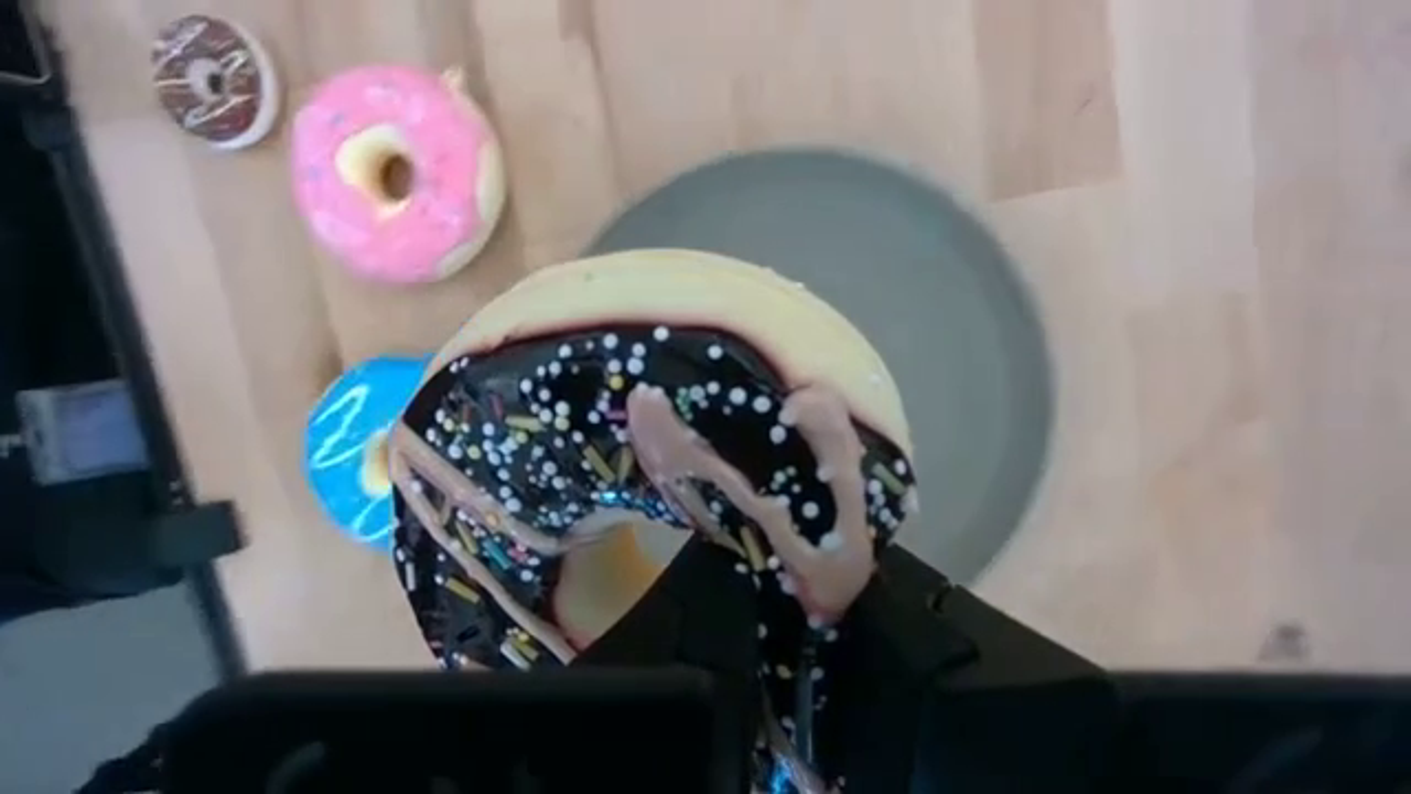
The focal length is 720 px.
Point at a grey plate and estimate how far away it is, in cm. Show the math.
Pixel: (816, 212)
Opposite edges: (708, 165), (1039, 476)
Apparent size = √((1039 − 708)² + (476 − 165)²) = 454 px
Actual size ≈ 17.5 cm
Depth = focal length × actual size / apparent size = 720 × 17.5 / 454 = 27.8 cm
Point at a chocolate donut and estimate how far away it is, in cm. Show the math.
Pixel: (212, 69)
Opposite edges: (155, 82), (276, 82)
Apparent size = 276 − 155 = 121 px
Actual size ≈ 4.7 cm
Depth = focal length × actual size / apparent size = 720 × 4.7 / 121 = 28.0 cm
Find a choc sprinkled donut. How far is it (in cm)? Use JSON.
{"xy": [658, 393], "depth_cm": 8.0}
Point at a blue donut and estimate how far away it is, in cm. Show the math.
Pixel: (364, 400)
Opposite edges: (340, 528), (375, 360)
Apparent size = √((375 − 340)² + (528 − 360)²) = 172 px
Actual size ≈ 7.3 cm
Depth = focal length × actual size / apparent size = 720 × 7.3 / 172 = 30.6 cm
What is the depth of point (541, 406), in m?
0.086
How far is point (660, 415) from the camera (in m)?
0.081
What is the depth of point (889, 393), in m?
0.088
